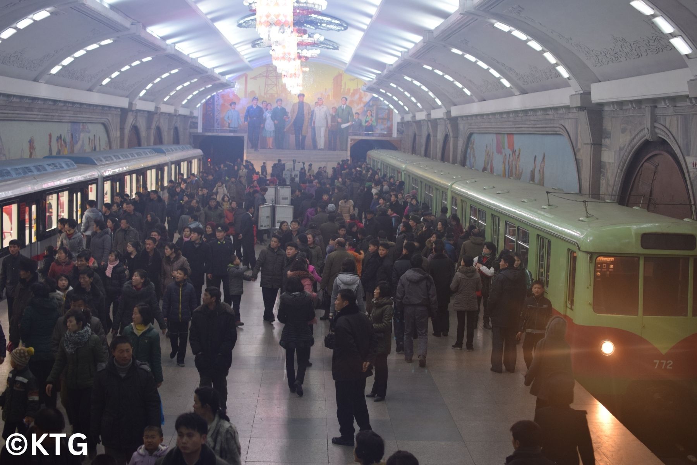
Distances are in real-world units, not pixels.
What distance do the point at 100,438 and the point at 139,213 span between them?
916 cm

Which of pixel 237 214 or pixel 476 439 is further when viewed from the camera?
pixel 237 214

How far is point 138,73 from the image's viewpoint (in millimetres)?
29234

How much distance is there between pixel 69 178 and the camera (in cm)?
1698

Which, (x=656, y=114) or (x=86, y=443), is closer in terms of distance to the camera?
(x=86, y=443)

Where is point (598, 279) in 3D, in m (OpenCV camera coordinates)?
(2.74, 0.51, 8.59)

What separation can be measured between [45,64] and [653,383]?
1729 centimetres

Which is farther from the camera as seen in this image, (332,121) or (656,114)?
(332,121)

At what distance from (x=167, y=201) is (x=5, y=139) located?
4523mm

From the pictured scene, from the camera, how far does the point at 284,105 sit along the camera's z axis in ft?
183

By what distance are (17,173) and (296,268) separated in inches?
296

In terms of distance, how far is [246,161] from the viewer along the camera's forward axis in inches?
1490

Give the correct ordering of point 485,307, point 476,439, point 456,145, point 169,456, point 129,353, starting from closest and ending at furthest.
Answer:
point 169,456 < point 129,353 < point 476,439 < point 485,307 < point 456,145

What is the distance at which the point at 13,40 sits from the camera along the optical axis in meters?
17.0

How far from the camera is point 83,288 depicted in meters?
8.46

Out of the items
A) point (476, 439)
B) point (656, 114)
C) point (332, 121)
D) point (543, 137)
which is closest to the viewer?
point (476, 439)

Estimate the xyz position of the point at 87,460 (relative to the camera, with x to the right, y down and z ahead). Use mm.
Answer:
(-2143, 1873, 6445)

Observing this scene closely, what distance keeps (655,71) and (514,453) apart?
9.73 m

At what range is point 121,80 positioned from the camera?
2880 centimetres

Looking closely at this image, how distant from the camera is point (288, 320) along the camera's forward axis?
8.28 m

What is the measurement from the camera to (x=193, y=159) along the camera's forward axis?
38.9 metres

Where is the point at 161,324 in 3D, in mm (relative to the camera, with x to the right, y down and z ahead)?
(-2054, 1013, 8602)

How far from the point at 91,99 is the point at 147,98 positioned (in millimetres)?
10029
